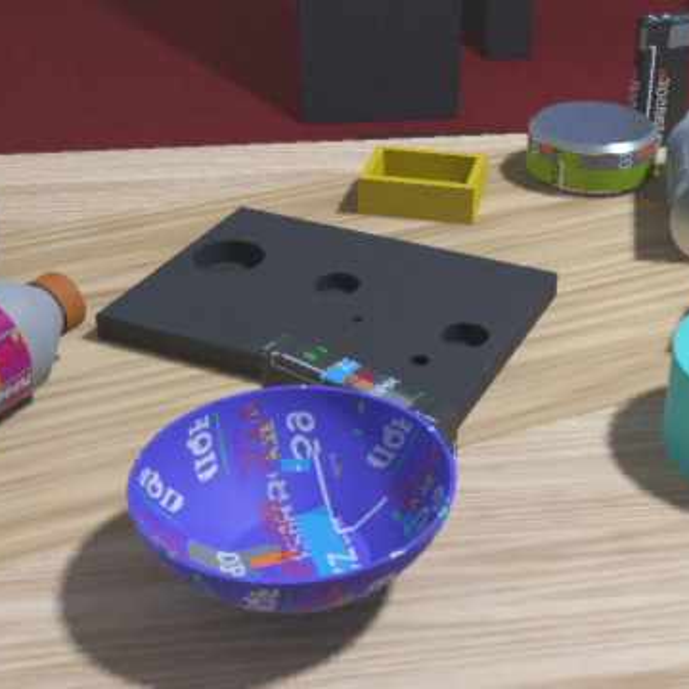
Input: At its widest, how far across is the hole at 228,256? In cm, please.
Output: 4 centimetres.
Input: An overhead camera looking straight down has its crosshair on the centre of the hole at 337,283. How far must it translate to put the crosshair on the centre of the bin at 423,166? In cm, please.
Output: 14 centimetres.
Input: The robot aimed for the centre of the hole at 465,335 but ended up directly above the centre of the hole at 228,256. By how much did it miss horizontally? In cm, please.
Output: 15 centimetres.
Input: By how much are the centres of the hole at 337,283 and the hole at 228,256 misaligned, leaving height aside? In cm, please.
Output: 7 centimetres.
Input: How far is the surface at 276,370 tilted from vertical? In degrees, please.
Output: 1°.
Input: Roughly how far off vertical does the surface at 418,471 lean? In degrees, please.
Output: 34°.
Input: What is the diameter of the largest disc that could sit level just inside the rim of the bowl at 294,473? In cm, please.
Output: 12 centimetres.
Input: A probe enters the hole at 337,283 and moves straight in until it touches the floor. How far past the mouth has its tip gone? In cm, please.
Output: 1 centimetre.
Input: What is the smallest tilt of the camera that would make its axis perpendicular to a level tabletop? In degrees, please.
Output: 59°.
